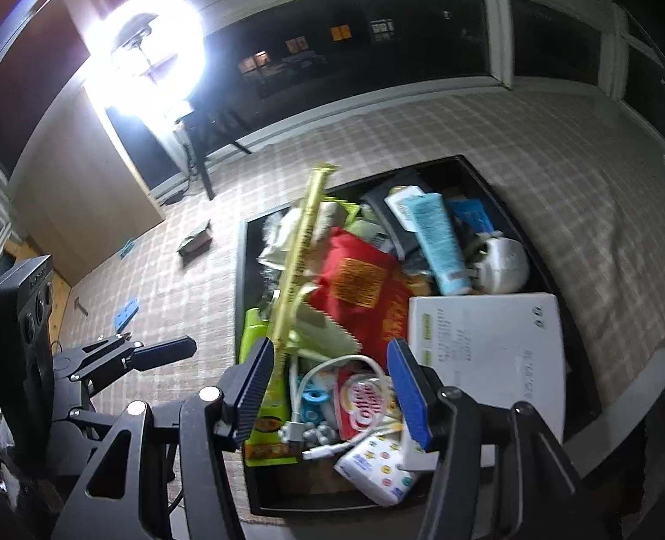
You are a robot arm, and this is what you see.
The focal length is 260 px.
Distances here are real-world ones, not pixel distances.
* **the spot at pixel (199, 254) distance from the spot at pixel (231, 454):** 12.7 in
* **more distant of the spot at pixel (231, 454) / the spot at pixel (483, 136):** the spot at pixel (483, 136)
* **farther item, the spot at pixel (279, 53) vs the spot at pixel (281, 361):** the spot at pixel (279, 53)
